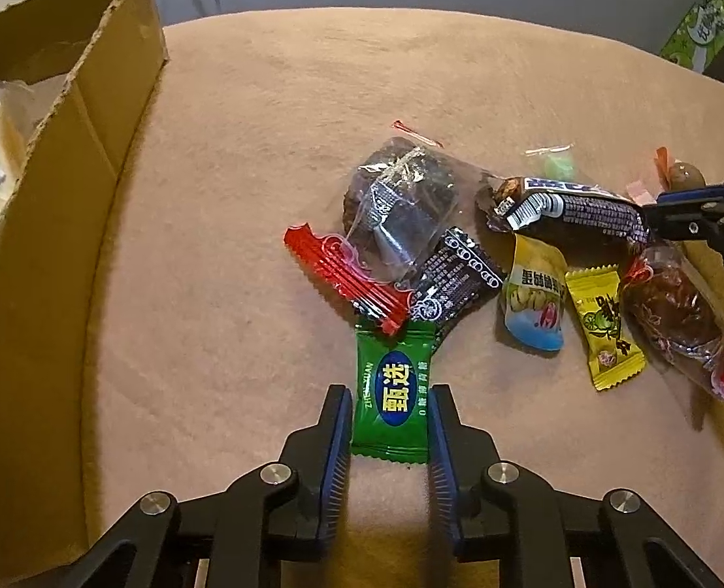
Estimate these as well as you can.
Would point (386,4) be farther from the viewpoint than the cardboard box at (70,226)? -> yep
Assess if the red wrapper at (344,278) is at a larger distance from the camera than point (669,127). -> nope
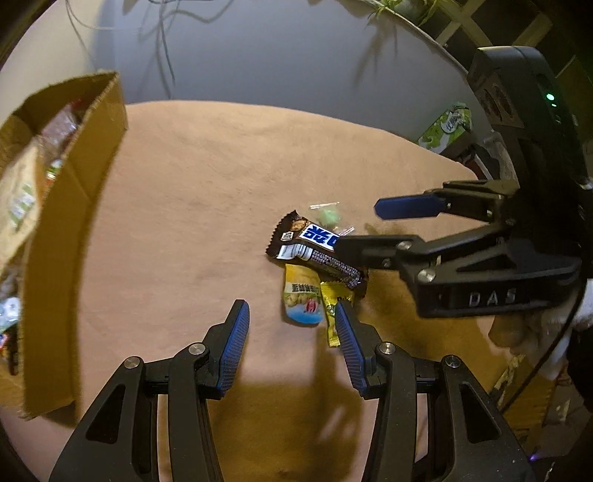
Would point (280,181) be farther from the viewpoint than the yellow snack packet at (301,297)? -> yep
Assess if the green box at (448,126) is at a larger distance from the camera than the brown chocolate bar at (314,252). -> yep
